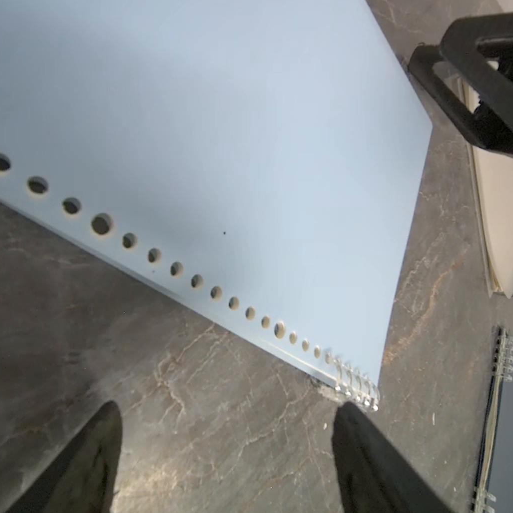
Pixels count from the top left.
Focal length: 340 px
Input: what in-plane offset gets the end effector aligned with the light-blue notebook near x=169, y=101 in the wrist cam view
Output: left: 2.1 centimetres, up: 7.1 centimetres
Input: find the forward offset of the light-blue notebook near x=169, y=101 from the fingertips along the gripper's axis
Output: ~5.7 centimetres
